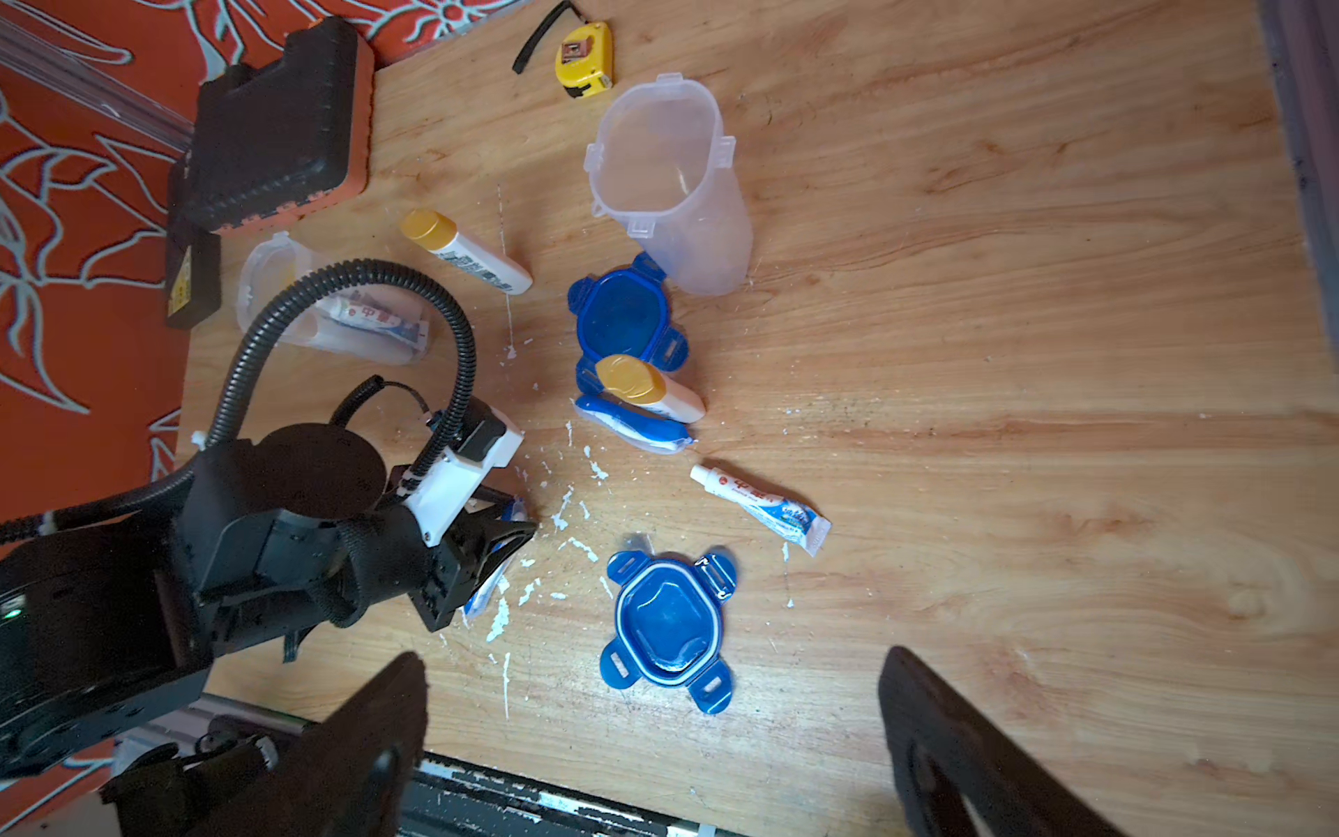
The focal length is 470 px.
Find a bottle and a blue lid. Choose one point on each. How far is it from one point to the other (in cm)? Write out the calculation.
Bottle: at (425, 224), depth ≈ 35.1 cm
Blue lid: at (667, 608), depth ≈ 36.5 cm
Offset across the image ≈ 32.7 cm
Depth offset = 36.5 − 35.1 = 1.4 cm
Straight-line distance = √(offset across the image² + depth offset²) = √(32.7² + 1.4²) = 32.7 cm
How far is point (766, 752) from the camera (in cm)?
32.8
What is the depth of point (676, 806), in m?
0.345
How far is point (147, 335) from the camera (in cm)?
67.0
